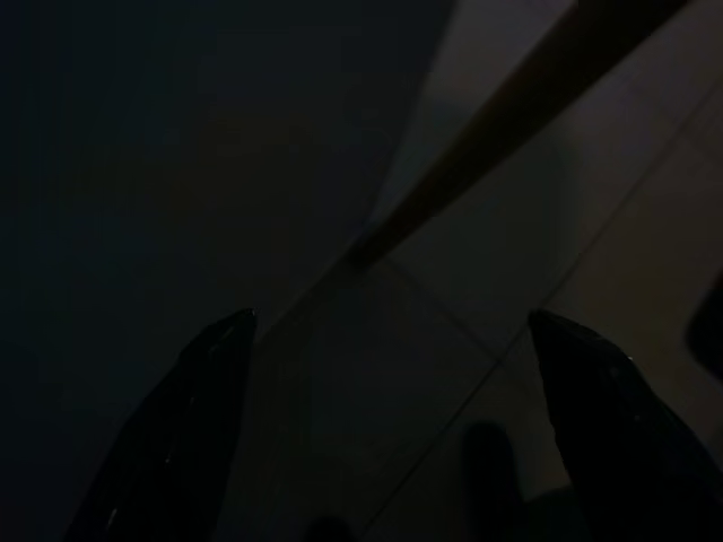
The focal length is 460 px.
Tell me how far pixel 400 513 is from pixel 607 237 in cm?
55.2

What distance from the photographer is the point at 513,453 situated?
0.648m

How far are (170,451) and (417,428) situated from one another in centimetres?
62.1

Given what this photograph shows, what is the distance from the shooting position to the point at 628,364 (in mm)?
80

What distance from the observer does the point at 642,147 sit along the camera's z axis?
2.752ft

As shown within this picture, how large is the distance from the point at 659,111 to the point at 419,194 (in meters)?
0.633

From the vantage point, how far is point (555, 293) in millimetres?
734

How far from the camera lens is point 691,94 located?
0.874 metres

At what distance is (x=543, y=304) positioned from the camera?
72.5 cm

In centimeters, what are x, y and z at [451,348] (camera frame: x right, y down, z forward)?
(13.1, 11.9, 68.9)

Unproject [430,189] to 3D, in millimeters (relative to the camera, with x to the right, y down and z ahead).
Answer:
(72, -85, 495)

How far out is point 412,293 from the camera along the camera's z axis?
0.710m

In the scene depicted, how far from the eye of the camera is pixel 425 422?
0.653 meters

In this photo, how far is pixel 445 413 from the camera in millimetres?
659

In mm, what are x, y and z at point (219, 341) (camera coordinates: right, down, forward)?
(-29, 15, 92)

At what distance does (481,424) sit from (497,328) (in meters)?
0.144
